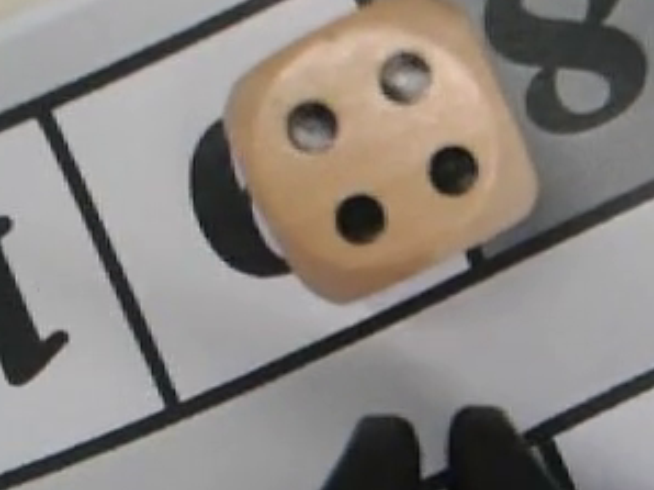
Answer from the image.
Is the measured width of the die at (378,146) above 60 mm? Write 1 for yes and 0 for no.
0
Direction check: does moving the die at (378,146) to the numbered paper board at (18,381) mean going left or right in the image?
left
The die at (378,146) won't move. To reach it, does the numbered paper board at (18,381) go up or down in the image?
up
